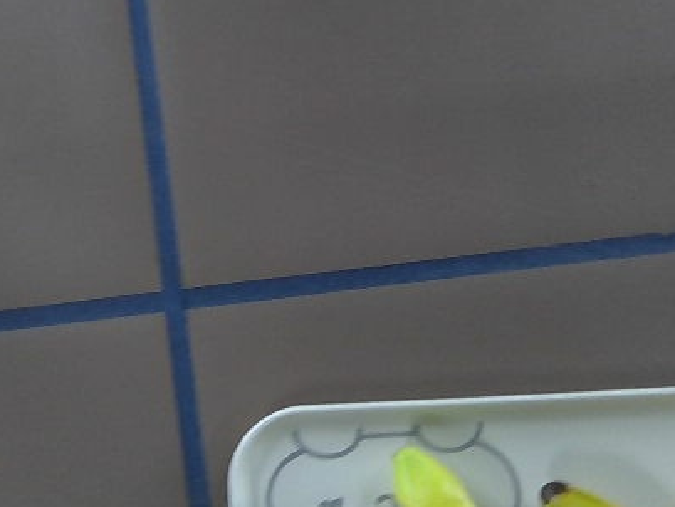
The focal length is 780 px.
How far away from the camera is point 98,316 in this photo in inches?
14.26

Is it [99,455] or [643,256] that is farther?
[643,256]

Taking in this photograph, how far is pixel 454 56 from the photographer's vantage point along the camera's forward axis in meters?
0.388

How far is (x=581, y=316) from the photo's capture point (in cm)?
37.0

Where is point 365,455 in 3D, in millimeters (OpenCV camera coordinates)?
(13, 92, 355)

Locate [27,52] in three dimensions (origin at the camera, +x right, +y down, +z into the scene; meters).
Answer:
(-0.153, -0.099, 0.381)

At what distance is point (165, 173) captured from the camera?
0.374 meters

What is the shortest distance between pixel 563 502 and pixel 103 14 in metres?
0.312

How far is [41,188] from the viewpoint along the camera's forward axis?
0.371 meters

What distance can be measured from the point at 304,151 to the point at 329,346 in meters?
0.095

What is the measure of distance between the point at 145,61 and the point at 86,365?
0.492ft

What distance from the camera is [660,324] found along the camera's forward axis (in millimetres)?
370

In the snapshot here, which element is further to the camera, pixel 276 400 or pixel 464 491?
pixel 276 400

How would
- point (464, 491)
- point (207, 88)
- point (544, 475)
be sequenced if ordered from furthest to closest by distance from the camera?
point (207, 88)
point (544, 475)
point (464, 491)

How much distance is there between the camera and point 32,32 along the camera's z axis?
0.383 meters

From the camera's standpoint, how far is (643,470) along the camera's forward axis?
35.8 centimetres

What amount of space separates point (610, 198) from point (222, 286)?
190mm

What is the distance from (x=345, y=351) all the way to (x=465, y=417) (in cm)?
6.3

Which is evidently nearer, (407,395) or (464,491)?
(464,491)

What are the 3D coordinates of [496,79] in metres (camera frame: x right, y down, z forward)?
(0.078, -0.085, 0.387)

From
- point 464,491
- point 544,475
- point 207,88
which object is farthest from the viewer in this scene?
point 207,88

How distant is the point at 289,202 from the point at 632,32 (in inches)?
7.49

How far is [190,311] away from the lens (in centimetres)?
36.4
